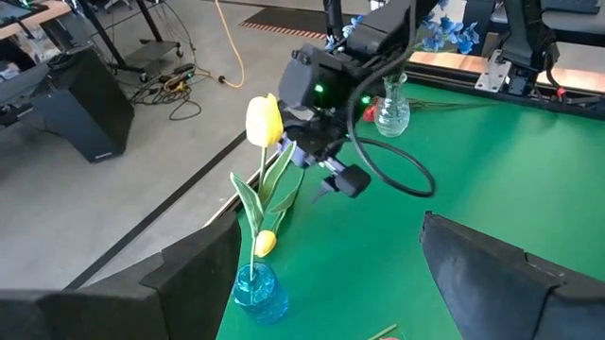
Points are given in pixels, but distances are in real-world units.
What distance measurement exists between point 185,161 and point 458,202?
1.93m

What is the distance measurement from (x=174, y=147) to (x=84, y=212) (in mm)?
702

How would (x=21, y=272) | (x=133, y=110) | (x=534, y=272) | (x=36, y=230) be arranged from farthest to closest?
(x=133, y=110) > (x=36, y=230) > (x=21, y=272) > (x=534, y=272)

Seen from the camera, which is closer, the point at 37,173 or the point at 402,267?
the point at 402,267

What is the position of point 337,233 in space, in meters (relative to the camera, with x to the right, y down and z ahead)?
(0.056, 0.106, 0.537)

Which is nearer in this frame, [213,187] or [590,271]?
[590,271]

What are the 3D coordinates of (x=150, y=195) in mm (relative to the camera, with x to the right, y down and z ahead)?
(-986, 141, 1948)

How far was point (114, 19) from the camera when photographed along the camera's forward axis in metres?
3.85

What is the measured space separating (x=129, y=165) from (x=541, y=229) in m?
2.37

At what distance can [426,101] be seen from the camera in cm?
73.6

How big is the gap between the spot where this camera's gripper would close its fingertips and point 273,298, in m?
0.34

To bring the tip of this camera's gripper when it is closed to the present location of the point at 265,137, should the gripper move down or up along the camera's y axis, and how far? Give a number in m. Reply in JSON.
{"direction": "up", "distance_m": 0.052}

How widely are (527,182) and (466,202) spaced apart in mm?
119

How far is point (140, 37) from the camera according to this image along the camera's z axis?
11.870 ft

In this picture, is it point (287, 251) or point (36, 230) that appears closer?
point (287, 251)

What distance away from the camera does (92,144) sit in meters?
2.17

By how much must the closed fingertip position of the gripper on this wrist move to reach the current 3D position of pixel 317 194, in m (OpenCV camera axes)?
(0.013, 0.022, 0.494)

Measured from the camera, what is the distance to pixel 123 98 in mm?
2581

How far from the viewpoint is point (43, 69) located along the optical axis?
2.10m

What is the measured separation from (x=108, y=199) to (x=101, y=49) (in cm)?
203.3

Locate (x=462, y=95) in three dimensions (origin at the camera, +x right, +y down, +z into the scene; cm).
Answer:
(37.6, -18.4, 72.7)

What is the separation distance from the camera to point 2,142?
267.1 cm

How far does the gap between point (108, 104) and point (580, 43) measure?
268.9 cm

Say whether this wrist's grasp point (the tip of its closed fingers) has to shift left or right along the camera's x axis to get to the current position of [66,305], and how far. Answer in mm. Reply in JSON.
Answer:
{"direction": "left", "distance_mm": 40}

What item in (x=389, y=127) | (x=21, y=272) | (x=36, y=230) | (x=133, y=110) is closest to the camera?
(x=389, y=127)

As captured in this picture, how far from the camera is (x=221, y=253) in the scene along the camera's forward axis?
0.09 meters

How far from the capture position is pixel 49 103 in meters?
1.91
